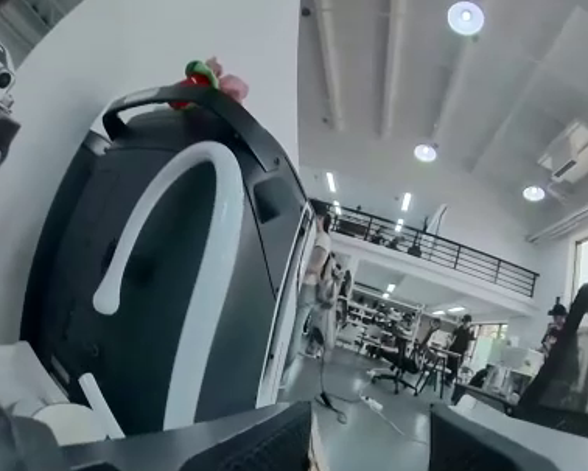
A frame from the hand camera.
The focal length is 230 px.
Please report the distance between the lens and the surface at <282, 303>. Report lengths in cm. Number only.
66
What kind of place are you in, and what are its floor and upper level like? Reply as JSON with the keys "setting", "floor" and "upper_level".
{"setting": "large indoor workshop or open office with a high ceiling", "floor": "smooth grey", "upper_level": "balcony with a dark railing"}
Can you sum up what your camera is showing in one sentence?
My camera shows a large black object with a curved white shape in front of it on the left, and a spacious indoor workspace with people, desks and a railed balcony on the right.
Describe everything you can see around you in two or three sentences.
On the left, close to me, is a big black panel or case with a handle at the top, a curved white tube-like shape in front of it, and something red, green and pink on top. Beyond it is a bright, high-ceilinged room with round hanging lights, a railed upper level, and people among desks, chairs and equipment. Dark gripper fingers show along the bottom edge of my view.
For this image, determine the depth of the surface at <571, 179>. Report lengths in cm. Number only.
300
